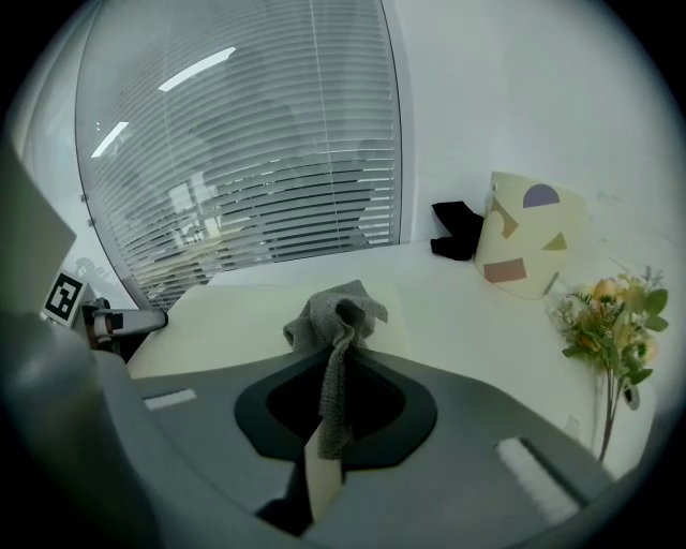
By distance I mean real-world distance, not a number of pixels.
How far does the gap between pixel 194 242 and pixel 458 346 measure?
0.62 metres

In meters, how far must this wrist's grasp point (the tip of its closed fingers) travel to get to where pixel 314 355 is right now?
0.02

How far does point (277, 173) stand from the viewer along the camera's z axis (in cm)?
31.0

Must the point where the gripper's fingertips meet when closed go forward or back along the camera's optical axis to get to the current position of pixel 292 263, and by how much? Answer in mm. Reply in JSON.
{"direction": "forward", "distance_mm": 268}

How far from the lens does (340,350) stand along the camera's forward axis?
3.75 inches

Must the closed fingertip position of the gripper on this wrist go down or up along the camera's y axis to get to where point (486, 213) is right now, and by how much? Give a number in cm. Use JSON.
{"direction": "up", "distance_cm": 16.1}

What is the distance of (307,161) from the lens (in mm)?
306

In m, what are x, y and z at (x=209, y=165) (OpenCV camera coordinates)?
(-0.305, -0.240, 0.268)

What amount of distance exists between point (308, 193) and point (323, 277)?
19.5 centimetres

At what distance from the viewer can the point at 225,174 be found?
0.29 metres

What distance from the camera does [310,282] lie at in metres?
0.31

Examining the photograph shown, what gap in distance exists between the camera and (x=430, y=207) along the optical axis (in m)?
0.35

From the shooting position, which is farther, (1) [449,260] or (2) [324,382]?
(1) [449,260]

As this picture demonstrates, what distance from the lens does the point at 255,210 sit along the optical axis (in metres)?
0.35

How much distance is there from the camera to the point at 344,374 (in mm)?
94

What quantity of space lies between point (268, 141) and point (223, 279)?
33.8cm

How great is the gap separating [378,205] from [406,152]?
0.445 ft

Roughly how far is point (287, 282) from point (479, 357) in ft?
1.08

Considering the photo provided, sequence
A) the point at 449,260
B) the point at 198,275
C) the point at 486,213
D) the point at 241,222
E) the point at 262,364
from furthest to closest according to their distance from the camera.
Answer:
the point at 198,275, the point at 241,222, the point at 449,260, the point at 486,213, the point at 262,364

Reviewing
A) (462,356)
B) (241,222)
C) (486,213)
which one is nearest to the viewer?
(462,356)

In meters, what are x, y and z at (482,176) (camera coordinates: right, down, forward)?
(0.351, -0.237, 0.297)

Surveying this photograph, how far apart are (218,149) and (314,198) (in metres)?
0.25

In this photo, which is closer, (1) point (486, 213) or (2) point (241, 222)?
(1) point (486, 213)

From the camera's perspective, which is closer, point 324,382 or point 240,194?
point 324,382

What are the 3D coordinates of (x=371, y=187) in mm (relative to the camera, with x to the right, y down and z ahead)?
(66, -195, 351)

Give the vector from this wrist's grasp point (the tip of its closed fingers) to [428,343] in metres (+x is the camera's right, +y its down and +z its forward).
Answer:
(0.112, 0.038, 0.071)

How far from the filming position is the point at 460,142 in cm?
26.1
